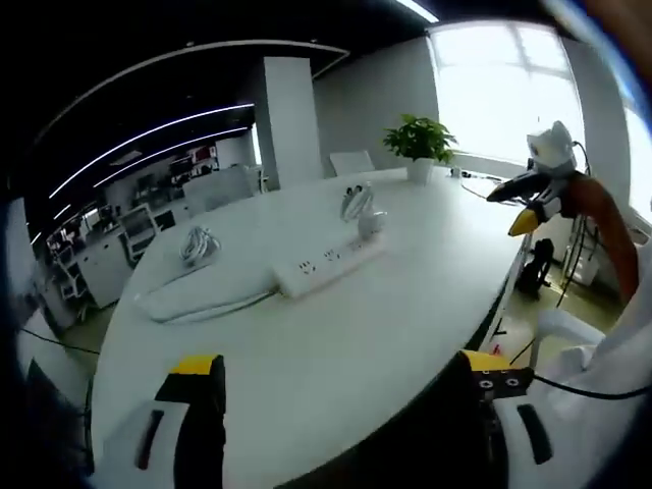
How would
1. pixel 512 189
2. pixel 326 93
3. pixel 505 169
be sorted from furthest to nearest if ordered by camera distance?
pixel 326 93 > pixel 505 169 > pixel 512 189

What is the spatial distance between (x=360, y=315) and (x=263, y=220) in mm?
515

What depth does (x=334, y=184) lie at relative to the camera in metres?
1.073

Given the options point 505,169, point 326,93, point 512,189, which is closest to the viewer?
point 512,189

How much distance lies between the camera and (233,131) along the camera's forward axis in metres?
4.203

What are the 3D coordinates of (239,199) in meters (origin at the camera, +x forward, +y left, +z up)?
(1.252, 0.623, 0.371)

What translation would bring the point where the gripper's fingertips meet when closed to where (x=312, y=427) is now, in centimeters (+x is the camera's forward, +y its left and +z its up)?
(1.0, 1.7, -8.9)

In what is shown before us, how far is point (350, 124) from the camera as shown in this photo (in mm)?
2885

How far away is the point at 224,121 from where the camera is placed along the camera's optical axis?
12.939 feet

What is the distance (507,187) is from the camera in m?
0.264

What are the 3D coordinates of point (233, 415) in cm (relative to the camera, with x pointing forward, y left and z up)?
(14.0, 9.4, -14.5)

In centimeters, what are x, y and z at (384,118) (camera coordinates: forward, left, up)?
(240.1, -63.9, 184.7)

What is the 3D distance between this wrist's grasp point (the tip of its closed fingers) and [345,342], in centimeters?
10.0

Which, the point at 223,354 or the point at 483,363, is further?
the point at 223,354

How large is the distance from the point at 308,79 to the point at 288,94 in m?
0.394

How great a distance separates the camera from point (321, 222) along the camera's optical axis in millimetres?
558

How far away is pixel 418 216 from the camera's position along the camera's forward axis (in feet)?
1.727

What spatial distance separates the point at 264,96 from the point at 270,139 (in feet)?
2.178

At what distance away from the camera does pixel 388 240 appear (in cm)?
41.7

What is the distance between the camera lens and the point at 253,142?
455.3 cm

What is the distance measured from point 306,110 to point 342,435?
3.201 meters

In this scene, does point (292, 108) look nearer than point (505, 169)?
No

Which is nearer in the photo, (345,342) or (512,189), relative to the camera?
(345,342)

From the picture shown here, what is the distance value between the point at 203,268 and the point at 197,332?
0.213 metres

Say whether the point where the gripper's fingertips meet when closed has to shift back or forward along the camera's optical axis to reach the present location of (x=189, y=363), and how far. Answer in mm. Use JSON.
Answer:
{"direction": "back", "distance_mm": 43}

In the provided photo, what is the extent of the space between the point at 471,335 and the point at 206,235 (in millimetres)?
572

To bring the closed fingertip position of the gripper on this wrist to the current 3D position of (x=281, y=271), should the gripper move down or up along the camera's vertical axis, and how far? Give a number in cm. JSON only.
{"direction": "up", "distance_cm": 2.9}
